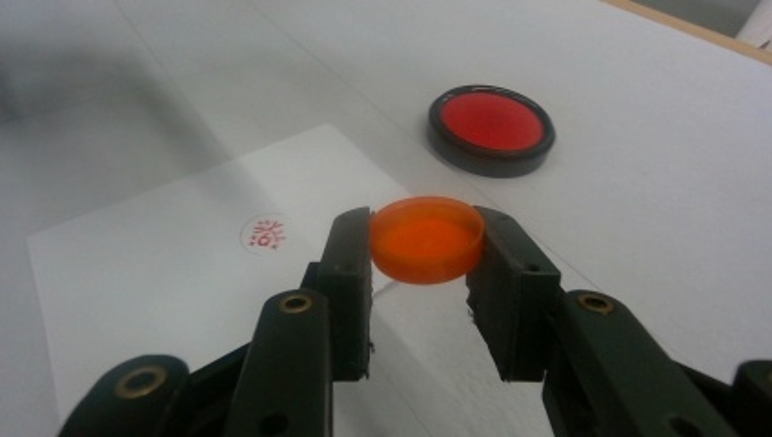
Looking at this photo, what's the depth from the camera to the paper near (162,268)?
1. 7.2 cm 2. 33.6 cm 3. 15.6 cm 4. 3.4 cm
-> 3.
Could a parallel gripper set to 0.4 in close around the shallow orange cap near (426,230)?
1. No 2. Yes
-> 1.
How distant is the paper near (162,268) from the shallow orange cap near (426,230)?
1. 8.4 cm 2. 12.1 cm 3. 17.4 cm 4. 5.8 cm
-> 2.
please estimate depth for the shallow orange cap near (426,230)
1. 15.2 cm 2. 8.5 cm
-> 2.
